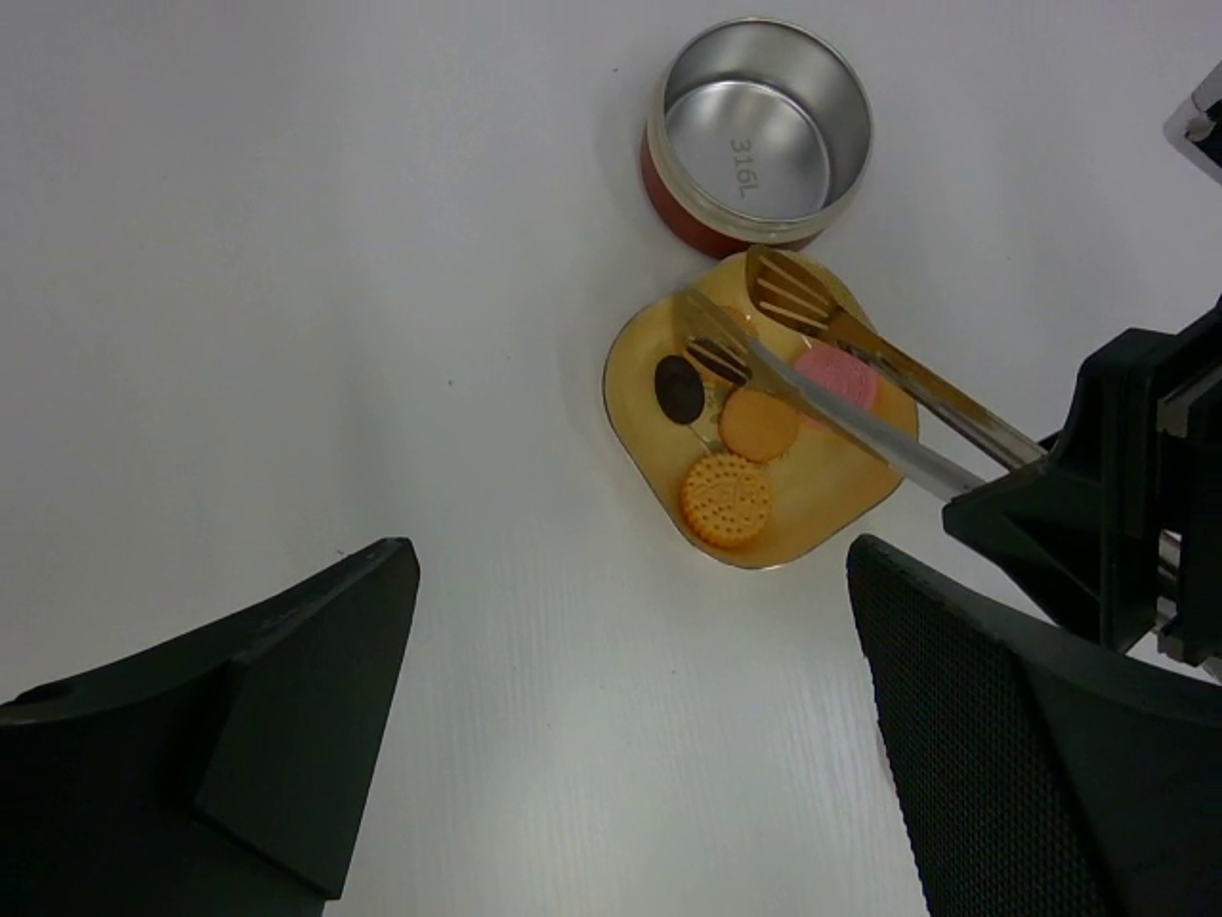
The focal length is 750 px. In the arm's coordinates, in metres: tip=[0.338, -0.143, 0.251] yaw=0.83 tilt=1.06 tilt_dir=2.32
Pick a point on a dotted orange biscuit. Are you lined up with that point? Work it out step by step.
Dotted orange biscuit: pixel (722, 495)
Going straight down, the gripper lands at: (563, 583)
Error right in the image ≈ 0.077 m
Error up in the image ≈ 0.043 m
Image right, in the arm's axes = (cos(yaw), sin(yaw)) = (cos(0.83), sin(0.83)) = (0.675, 0.738)
Image up, in the arm's axes = (-sin(yaw), cos(yaw)) = (-0.738, 0.675)
Move = error right · image right + error up · image up = 0.077 · (0.675, 0.738) + 0.043 · (-0.738, 0.675) = (0.020, 0.086) m
Target = tip + move = (0.338, -0.143) + (0.020, 0.086) = (0.358, -0.057) m
Length of the move = √(0.020² + 0.086²) = 0.088 m
Lined up (within 0.02 m)? 0.088 ≥ 0.02, so no
